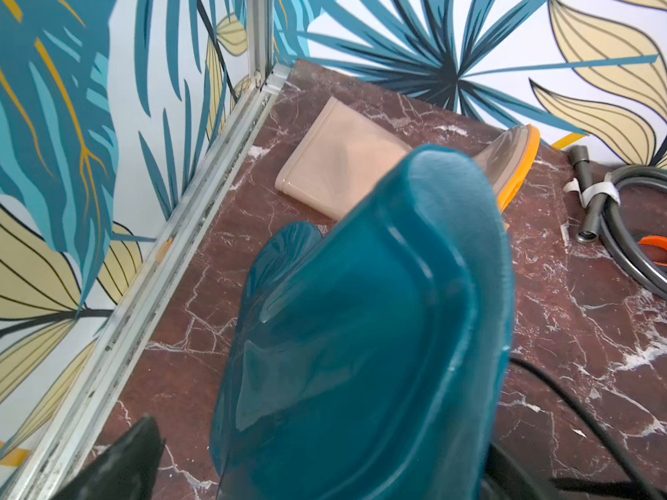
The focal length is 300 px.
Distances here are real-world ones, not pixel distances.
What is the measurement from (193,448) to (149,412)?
5.4 centimetres

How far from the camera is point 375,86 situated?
20.70 inches

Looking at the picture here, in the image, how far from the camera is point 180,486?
0.255 m

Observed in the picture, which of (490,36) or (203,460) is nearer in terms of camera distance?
(203,460)

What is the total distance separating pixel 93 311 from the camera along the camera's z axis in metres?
0.307

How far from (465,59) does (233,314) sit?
1.538 ft

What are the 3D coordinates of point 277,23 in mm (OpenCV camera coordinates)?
(-92, -340, 483)

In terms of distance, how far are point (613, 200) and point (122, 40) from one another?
63.0cm

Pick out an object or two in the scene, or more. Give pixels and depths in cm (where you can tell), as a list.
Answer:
- hose (658,290): 44.3 cm
- teal boot (364,337)

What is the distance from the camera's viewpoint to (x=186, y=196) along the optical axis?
16.52 inches

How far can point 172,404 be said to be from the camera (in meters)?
0.278

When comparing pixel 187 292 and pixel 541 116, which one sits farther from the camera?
pixel 541 116

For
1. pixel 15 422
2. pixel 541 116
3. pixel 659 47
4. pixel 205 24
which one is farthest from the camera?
pixel 541 116

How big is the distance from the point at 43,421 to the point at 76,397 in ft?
0.131

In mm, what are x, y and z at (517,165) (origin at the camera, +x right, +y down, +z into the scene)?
(218, -95, 390)

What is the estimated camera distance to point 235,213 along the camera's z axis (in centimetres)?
37.7

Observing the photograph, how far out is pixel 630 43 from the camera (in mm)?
417

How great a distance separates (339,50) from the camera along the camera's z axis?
1.622 feet
